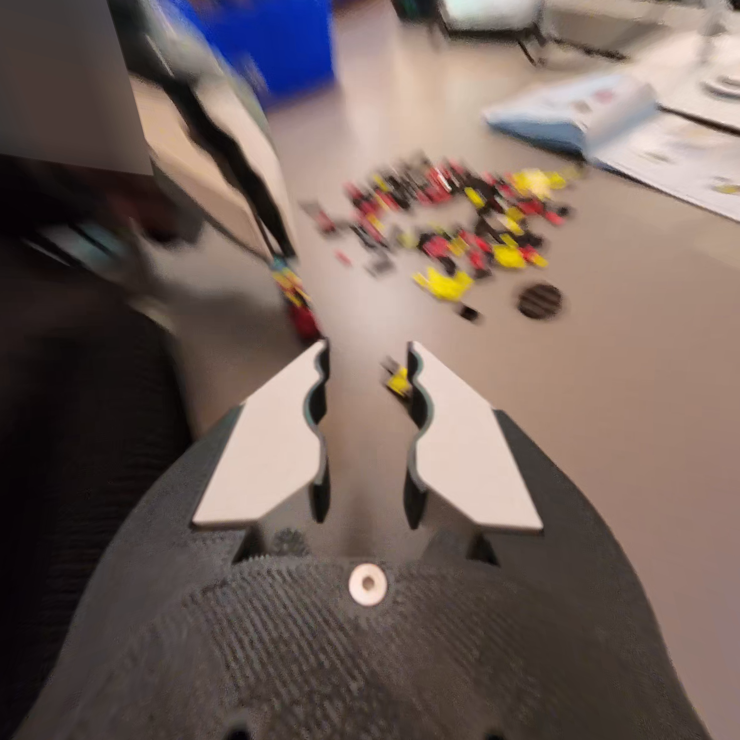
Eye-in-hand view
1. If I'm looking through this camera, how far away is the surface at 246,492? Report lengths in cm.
About 6.8 cm.
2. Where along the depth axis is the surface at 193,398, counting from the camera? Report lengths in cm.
22.2 cm, roughly.
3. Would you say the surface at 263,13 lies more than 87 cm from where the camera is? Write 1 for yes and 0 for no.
0
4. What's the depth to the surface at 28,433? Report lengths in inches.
5.7 in.
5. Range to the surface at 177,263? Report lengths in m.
The depth is 0.300 m.
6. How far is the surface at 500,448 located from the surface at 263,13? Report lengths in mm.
Estimated: 589 mm.
